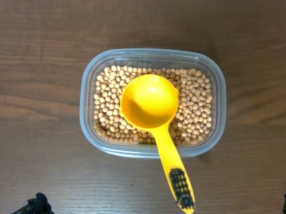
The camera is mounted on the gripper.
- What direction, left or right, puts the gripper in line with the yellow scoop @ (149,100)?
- I'd say left.
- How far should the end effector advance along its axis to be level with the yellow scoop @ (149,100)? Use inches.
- I'd say 7.3 in.
